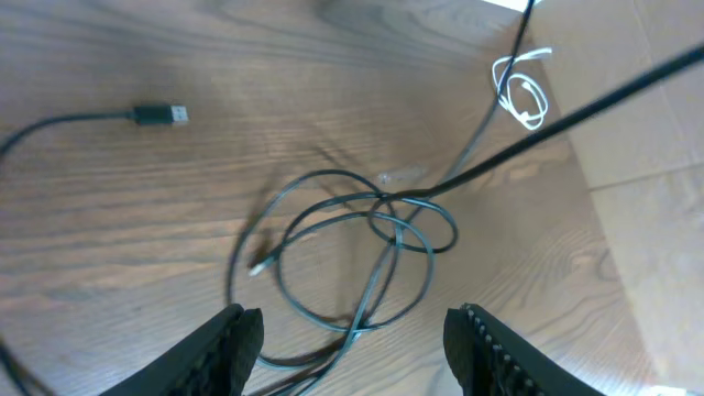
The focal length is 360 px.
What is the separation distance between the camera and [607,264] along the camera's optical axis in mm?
701

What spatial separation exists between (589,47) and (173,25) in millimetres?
735

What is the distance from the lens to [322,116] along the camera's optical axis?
396mm

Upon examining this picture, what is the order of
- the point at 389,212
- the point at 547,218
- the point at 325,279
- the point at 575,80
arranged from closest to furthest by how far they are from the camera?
the point at 325,279 < the point at 389,212 < the point at 547,218 < the point at 575,80

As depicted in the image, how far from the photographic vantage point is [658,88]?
61.9cm

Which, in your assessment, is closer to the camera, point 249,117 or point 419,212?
point 249,117

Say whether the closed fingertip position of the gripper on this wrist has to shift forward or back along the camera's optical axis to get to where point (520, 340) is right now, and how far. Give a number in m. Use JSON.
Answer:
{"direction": "back", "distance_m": 0.023}

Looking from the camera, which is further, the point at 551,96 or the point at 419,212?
the point at 551,96

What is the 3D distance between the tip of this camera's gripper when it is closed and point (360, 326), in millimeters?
278

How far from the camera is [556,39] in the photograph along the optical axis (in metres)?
0.733

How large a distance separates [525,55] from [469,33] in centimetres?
18.0

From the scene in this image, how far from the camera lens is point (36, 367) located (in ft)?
0.724

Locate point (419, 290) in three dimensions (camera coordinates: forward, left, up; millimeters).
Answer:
(412, -75, -106)

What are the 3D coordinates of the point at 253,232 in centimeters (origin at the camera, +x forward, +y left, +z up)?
(31.9, 9.0, -3.1)

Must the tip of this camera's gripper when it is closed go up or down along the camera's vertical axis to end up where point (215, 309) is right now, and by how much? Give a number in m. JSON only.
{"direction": "down", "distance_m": 0.056}

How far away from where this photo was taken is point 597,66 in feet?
2.243

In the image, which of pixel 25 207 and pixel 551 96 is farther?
pixel 551 96

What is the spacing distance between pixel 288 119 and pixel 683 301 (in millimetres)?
773

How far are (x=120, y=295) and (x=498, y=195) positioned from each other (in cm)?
49.4

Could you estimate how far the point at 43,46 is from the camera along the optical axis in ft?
0.866

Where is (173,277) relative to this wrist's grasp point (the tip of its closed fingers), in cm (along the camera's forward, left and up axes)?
(17.9, 13.9, -2.8)

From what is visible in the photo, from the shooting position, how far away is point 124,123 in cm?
28.2

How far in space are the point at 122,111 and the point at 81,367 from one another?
7.40 inches

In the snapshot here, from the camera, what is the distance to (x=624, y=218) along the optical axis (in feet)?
2.284

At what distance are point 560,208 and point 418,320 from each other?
1.347ft

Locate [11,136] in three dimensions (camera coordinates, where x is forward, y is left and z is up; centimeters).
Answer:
(24.1, 23.4, 4.2)

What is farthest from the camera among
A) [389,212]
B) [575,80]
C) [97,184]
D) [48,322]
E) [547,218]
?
[575,80]
